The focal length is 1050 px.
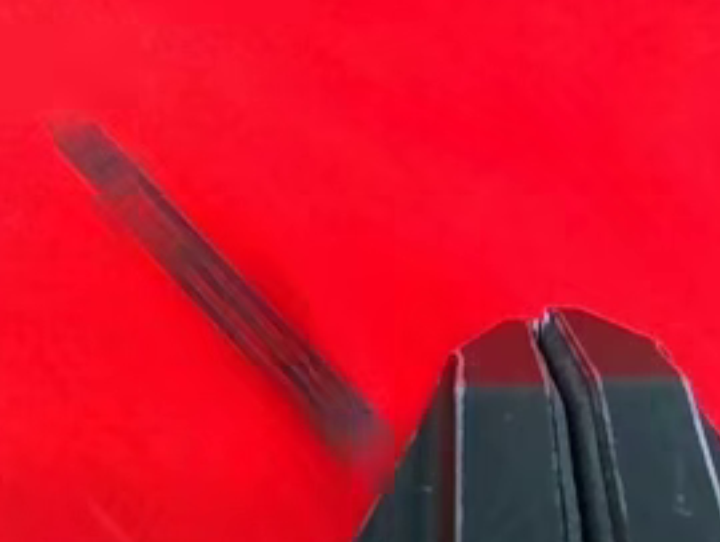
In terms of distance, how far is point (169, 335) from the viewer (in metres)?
0.106

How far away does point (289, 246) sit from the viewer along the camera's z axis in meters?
0.112

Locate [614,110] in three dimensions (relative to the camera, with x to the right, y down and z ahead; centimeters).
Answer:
(3.2, -2.0, 12.9)

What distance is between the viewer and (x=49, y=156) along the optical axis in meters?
0.122

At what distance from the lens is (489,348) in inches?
3.15

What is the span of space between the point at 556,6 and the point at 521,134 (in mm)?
24

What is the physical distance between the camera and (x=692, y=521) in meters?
0.061

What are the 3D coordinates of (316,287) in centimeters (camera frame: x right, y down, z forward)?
(-0.4, 0.2, 10.9)

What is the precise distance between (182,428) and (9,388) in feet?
0.056

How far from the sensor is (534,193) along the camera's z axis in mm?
120

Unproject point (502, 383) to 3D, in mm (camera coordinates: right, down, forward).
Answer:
(10, 8, 72)

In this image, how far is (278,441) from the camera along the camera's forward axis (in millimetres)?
99

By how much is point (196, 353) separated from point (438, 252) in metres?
0.027

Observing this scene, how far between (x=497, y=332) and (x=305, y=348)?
0.026m

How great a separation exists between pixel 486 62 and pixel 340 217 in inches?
1.28

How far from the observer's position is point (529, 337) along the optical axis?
83 millimetres

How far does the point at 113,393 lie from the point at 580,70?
70mm

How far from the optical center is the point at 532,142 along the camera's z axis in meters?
0.125
